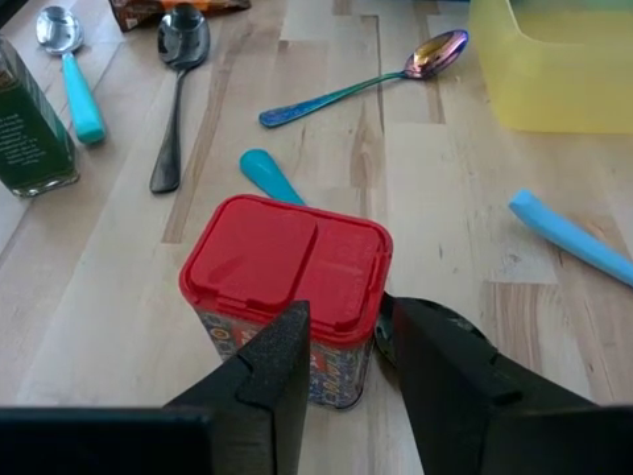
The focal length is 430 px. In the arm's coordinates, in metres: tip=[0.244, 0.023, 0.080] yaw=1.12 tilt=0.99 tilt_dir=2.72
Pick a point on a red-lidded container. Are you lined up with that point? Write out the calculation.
Red-lidded container: at (282, 285)
Going straight down, the gripper lands at: (350, 353)
Gap right in the picture ≈ -0.020 m
Gap up in the picture ≈ 0.019 m
Picture right, in the arm's axes = (cos(yaw), sin(yaw)) = (cos(1.12), sin(1.12)) = (0.436, 0.900)
Picture up, in the arm's axes = (-sin(yaw), cos(yaw)) = (-0.900, 0.436)
Move = gap right × picture right + gap up × picture up = -0.020 × (0.436, 0.900) + 0.019 × (-0.900, 0.436) = (-0.026, -0.010) m
Target = tip + move = (0.244, 0.023) + (-0.026, -0.010) = (0.218, 0.013) m
Length of the move = √((-0.026)² + (-0.010)²) = 0.028 m
Lined up (within 0.02 m)? 0.028 ≥ 0.02, so no
